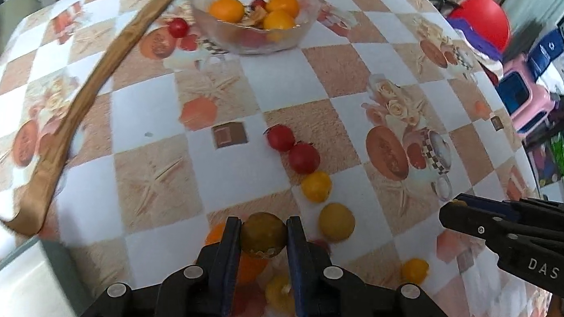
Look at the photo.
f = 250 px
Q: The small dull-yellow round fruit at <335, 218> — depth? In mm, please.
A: Its depth is about 156 millimetres.
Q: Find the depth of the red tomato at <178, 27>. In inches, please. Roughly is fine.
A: It's roughly 9 inches from the lens.
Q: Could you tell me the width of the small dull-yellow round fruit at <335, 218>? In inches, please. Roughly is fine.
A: Approximately 1 inch.
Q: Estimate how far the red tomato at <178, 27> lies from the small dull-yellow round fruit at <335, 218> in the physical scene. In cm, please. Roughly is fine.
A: 22 centimetres
